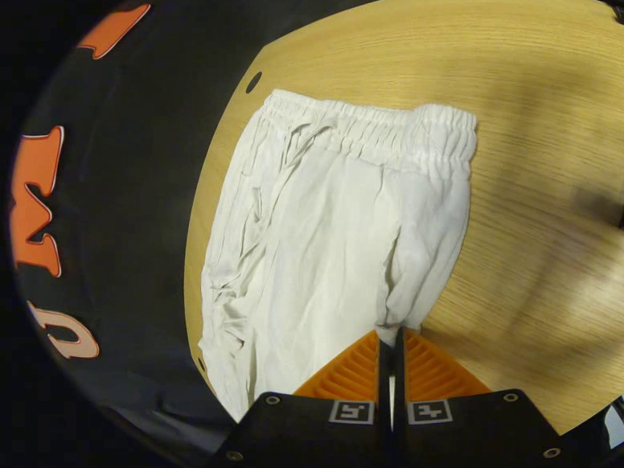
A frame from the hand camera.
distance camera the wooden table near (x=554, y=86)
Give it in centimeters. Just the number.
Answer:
6.7
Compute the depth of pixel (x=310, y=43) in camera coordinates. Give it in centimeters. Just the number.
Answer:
28.1
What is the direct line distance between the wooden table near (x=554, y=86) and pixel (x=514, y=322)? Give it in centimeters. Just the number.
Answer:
14.9
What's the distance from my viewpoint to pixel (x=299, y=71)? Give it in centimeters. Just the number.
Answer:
27.7
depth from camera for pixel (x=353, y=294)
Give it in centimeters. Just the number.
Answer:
15.6
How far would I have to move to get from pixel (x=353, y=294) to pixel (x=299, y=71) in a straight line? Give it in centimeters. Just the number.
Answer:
31.2
